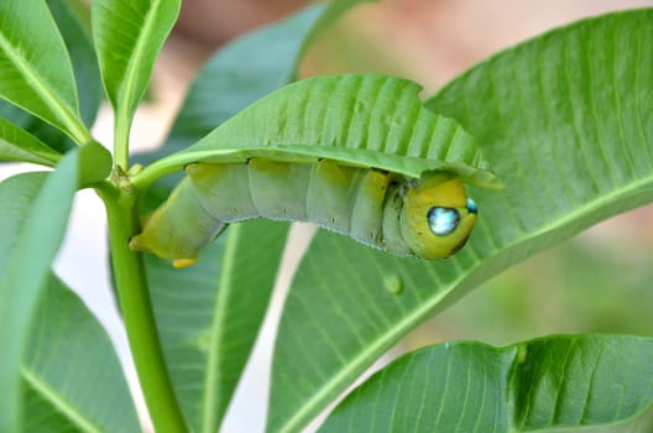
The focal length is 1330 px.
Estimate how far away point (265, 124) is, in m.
0.284
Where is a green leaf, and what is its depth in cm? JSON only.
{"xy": [343, 130], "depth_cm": 28.2}
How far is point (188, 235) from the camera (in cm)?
33.6
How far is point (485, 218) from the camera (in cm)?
35.3
